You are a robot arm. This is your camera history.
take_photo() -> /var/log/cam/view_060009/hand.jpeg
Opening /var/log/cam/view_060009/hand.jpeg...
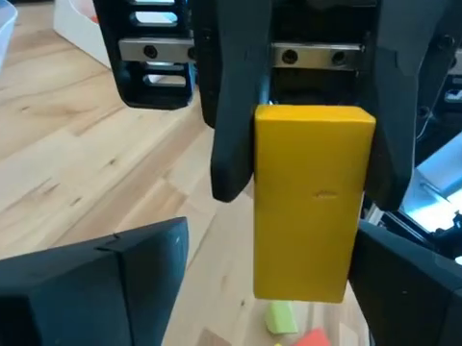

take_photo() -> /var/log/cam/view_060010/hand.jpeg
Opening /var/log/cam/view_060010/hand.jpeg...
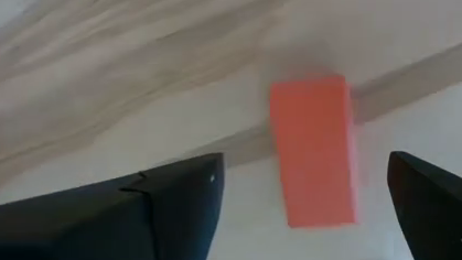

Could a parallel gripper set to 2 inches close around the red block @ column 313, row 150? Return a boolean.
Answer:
True
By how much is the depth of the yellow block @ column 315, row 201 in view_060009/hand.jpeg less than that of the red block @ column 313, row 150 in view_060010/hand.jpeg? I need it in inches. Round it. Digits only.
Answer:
2
